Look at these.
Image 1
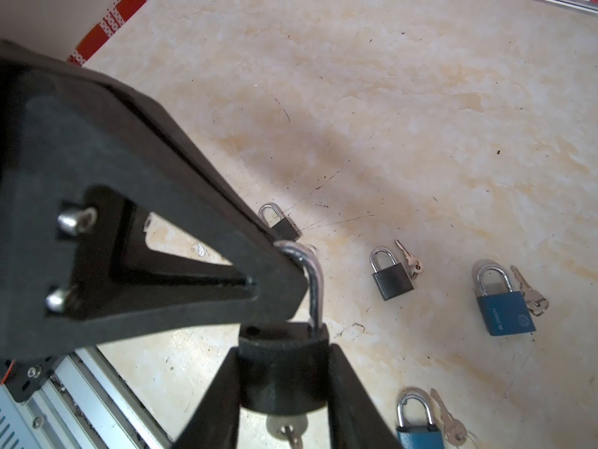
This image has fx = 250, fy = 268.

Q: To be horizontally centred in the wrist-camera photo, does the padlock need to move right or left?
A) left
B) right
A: A
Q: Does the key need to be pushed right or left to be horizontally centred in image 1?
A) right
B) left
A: B
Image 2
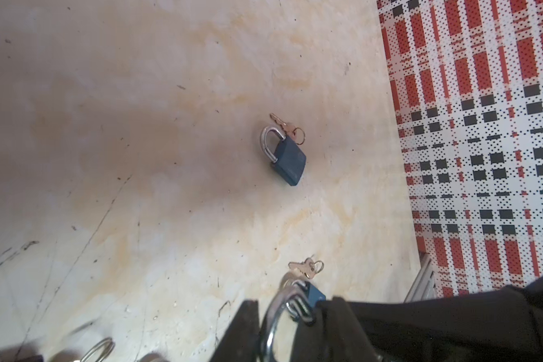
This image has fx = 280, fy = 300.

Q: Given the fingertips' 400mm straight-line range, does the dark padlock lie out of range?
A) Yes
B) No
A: B
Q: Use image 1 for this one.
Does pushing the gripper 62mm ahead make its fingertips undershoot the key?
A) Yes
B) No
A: A
